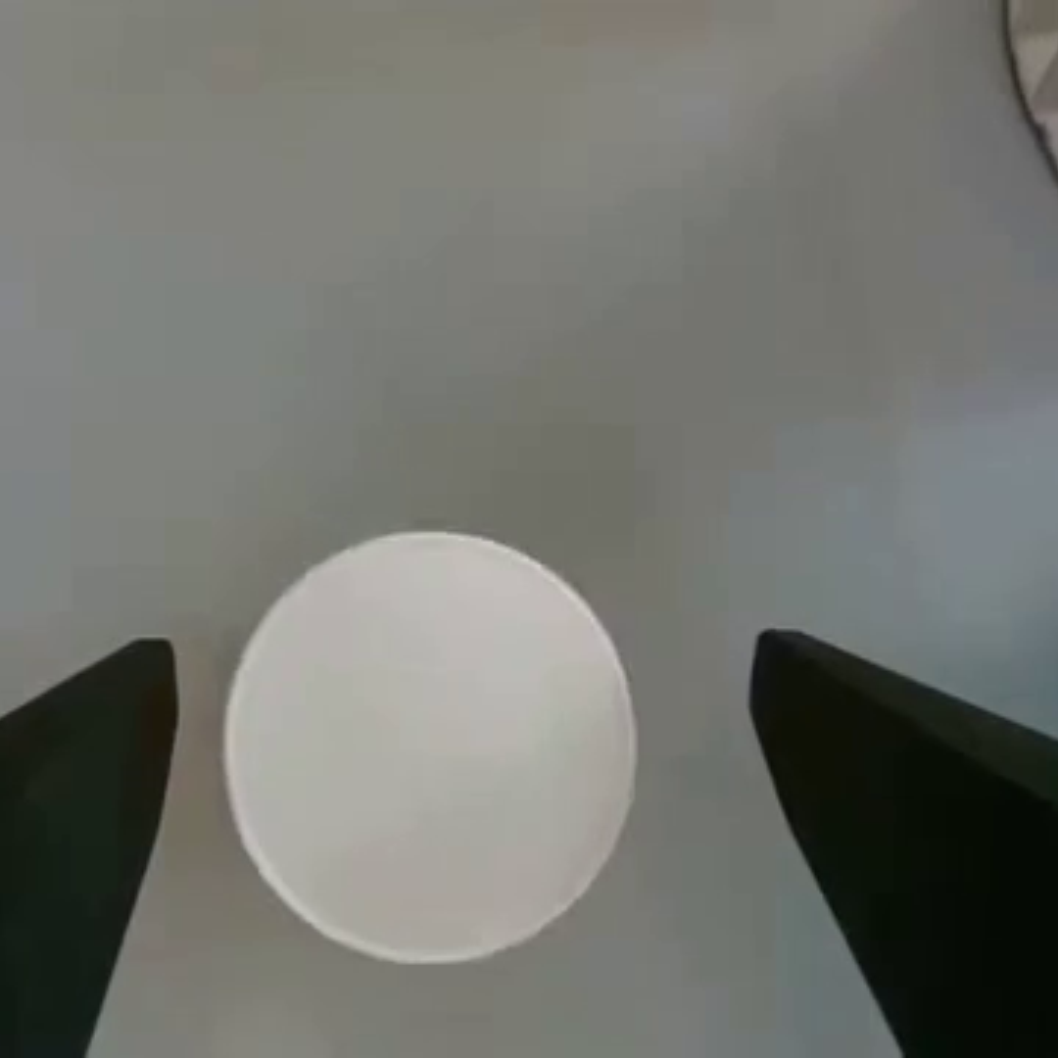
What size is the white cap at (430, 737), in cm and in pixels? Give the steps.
Real span ≈ 4.3 cm
Endpoints: (430, 533), (430, 962)
Apparent span = 962 - 533 = 429 px
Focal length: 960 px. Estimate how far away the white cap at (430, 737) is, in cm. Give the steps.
Depth = focal length · real span / apparent span = 960 · 4.3 / 429 = 9.6 cm
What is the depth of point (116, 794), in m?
0.086
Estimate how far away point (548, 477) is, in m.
0.176
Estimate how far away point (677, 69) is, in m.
0.193
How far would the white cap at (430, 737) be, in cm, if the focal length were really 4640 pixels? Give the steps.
Depth = focal length · real span / apparent span = 4640 · 4.3 / 429 = 46.5 cm
